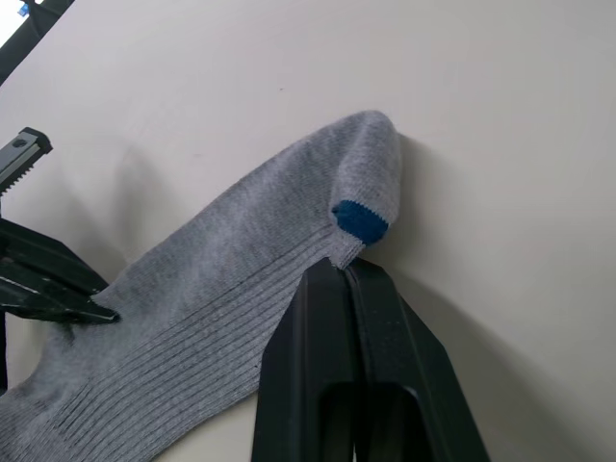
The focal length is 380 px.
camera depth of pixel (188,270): 134 mm
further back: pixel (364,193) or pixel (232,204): pixel (232,204)
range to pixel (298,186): 114 mm
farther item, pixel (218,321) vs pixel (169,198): pixel (169,198)
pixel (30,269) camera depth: 153 mm
